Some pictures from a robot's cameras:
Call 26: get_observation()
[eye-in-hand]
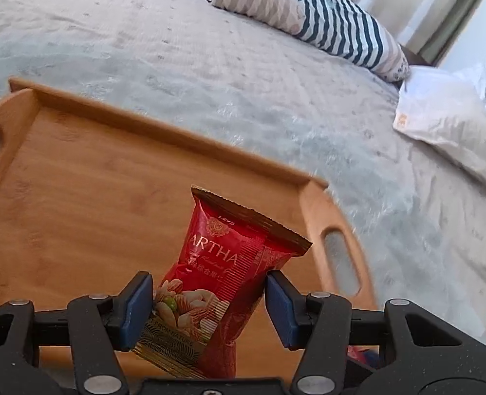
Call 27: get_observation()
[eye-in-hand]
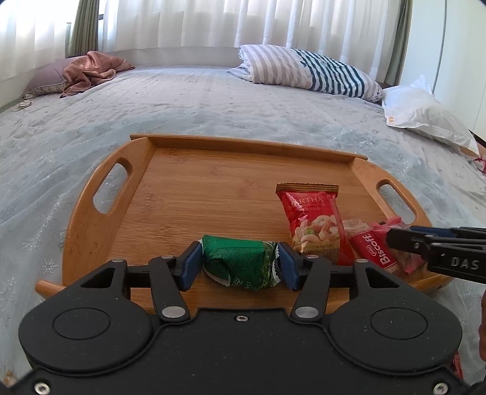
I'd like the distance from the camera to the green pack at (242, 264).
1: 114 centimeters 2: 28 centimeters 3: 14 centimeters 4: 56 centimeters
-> 3
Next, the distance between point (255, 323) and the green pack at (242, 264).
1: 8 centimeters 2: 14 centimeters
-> 1
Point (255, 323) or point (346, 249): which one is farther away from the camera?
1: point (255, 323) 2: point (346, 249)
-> 2
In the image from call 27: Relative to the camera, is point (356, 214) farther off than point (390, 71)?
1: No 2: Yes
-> 1
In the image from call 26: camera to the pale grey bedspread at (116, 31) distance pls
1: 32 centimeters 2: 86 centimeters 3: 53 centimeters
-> 3
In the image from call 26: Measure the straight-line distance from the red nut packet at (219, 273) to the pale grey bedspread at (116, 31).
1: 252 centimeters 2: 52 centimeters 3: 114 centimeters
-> 2
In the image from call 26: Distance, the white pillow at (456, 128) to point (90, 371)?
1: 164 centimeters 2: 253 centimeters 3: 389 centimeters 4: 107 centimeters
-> 4
